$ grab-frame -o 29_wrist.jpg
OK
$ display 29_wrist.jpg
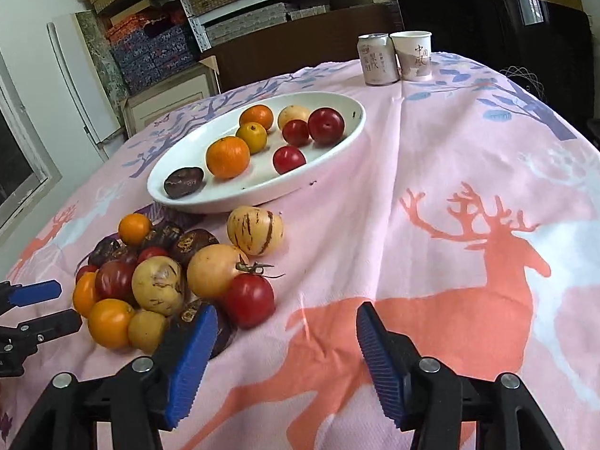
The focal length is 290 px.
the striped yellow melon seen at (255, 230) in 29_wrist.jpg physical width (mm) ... 40
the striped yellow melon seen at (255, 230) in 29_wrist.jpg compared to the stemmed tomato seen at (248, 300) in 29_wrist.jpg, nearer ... stemmed tomato
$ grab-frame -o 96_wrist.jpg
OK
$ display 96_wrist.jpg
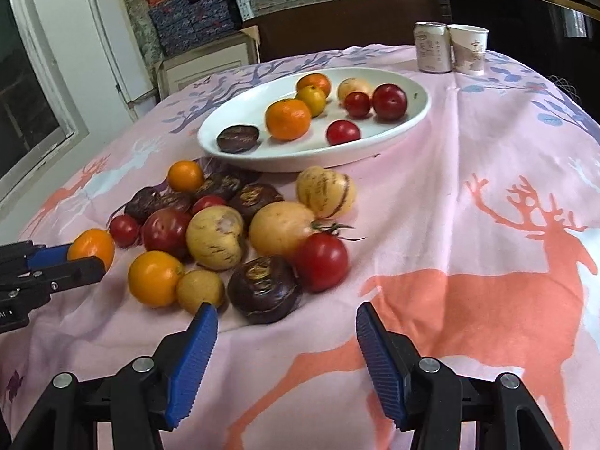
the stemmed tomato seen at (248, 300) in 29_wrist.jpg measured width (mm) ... 30
